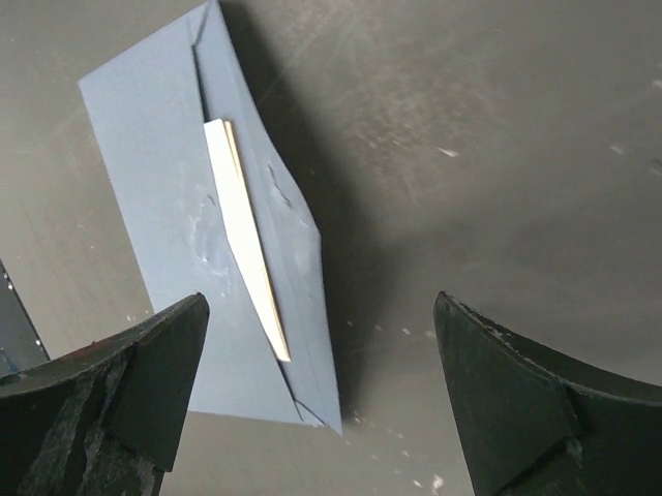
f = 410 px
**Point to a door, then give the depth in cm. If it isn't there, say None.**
None

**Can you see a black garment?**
nope

